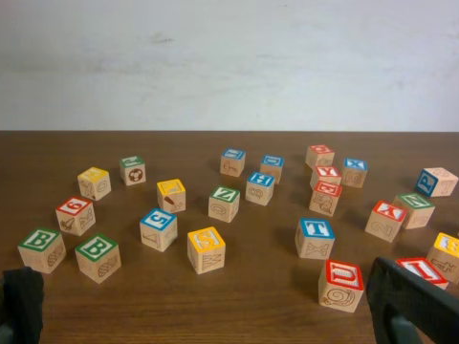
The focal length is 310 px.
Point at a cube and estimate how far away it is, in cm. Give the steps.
Pixel: (98, 254)
Endpoints: (81, 270), (116, 243)
Span in pixels = sqrt((116 - 81)**2 + (270 - 243)**2) = 44 px
Physical span ~ 4.4 cm
Depth = focal length * physical span / span in pixels = 310 * 4.4 / 44 = 31.0 cm
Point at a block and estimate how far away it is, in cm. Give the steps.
Pixel: (40, 247)
Endpoints: (28, 235), (57, 264)
Span in pixels = sqrt((57 - 28)**2 + (264 - 235)**2) = 41 px
Physical span ~ 4.1 cm
Depth = focal length * physical span / span in pixels = 310 * 4.1 / 41 = 31.0 cm
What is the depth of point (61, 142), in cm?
57.3
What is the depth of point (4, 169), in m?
0.489
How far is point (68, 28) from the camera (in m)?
0.526
